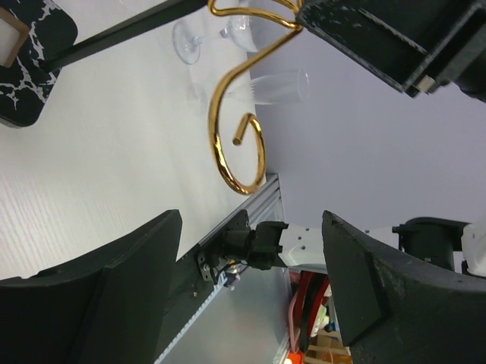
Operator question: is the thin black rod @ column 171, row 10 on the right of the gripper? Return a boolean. False
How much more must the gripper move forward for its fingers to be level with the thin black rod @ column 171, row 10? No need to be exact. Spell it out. Thirteen centimetres.
